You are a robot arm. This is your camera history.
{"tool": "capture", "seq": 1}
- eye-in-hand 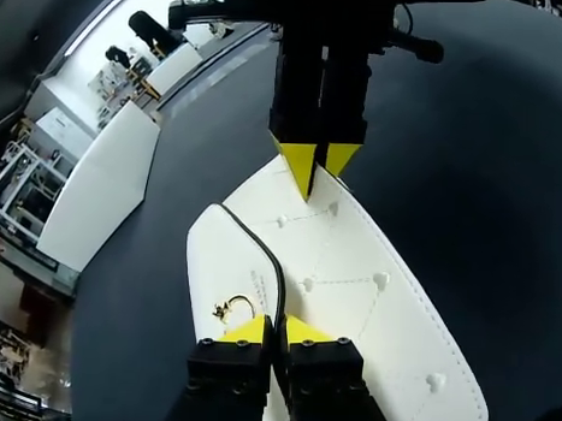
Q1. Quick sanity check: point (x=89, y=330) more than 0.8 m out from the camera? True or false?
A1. false

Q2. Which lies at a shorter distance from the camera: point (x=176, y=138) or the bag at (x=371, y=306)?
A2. the bag at (x=371, y=306)

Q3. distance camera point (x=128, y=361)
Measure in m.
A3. 0.234 m

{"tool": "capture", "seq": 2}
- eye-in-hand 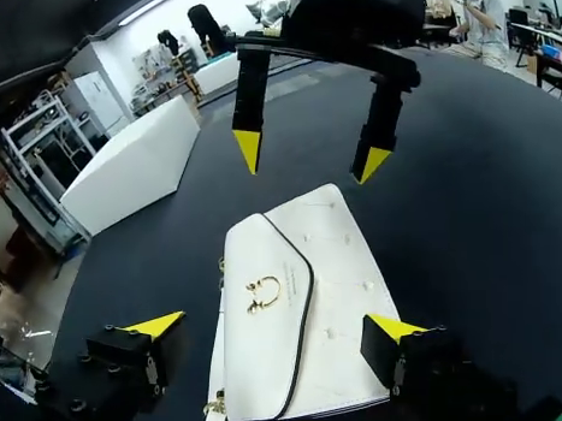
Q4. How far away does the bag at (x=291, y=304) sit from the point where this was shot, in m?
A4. 0.182 m

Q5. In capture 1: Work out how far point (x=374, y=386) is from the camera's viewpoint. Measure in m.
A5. 0.083 m

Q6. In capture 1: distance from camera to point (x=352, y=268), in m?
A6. 0.118 m

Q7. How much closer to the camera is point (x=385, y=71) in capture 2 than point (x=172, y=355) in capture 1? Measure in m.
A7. 0.044 m

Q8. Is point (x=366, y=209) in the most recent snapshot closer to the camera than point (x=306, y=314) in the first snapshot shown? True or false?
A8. false

